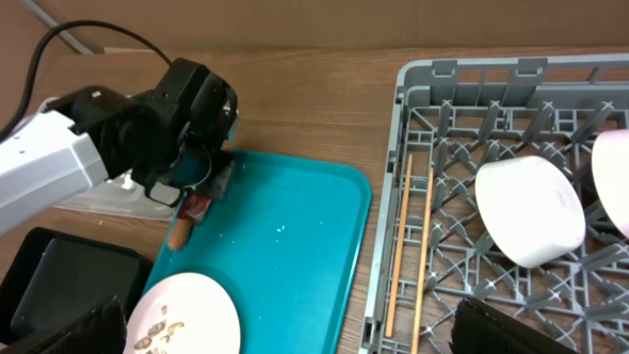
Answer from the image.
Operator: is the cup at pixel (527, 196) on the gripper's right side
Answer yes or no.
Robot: yes
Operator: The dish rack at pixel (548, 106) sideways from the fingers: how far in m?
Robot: Roughly 0.298 metres to the right.
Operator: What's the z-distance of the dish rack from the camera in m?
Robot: It's roughly 0.395 metres from the lens.
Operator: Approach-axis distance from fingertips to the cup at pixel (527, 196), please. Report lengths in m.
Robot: About 0.225 metres, forward only.
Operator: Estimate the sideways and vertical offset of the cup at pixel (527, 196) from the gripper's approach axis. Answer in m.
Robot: Shift 0.227 metres to the right and 0.072 metres down.
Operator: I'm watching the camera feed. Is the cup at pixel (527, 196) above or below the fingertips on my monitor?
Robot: The cup at pixel (527, 196) appears above the fingertips in the photo.
